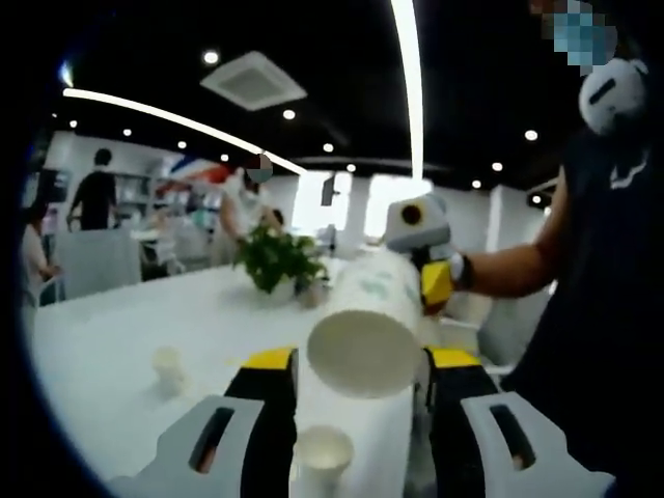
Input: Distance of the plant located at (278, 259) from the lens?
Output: 0.78m.
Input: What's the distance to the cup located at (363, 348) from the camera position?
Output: 0.09m.
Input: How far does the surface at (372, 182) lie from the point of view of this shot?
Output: 5.74m.
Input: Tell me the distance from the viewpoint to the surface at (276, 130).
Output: 3.85m.
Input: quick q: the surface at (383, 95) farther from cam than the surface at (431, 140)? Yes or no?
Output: No.
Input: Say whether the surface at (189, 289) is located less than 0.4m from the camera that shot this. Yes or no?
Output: No.
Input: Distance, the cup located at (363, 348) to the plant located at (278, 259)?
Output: 0.75m.
